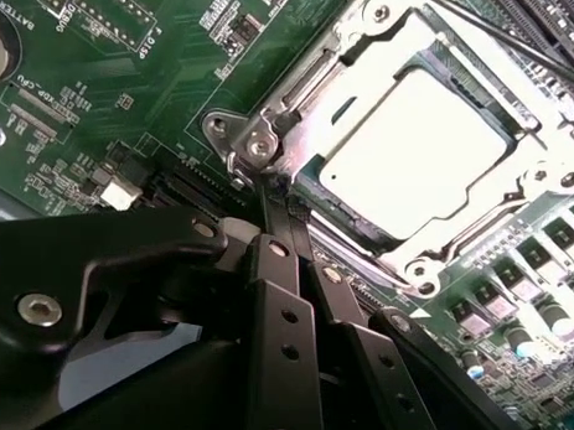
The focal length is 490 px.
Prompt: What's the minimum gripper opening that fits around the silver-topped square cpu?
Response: 4.2 cm

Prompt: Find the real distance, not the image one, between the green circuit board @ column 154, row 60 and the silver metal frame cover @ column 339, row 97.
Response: 5.2 cm

